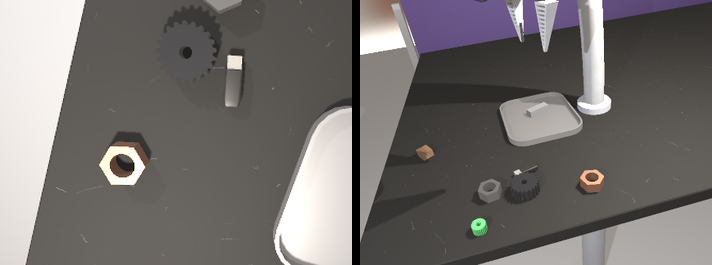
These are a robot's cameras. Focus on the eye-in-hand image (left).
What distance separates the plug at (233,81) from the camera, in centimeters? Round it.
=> The plug at (233,81) sits about 32 centimeters away.
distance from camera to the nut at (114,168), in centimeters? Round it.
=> Close to 35 centimeters.
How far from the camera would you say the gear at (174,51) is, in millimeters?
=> Roughly 309 millimeters.
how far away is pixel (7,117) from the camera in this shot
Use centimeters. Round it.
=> Its depth is about 124 centimeters.
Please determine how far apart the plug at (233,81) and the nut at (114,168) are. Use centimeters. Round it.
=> Roughly 15 centimeters.
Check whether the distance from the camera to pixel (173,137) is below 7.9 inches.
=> No
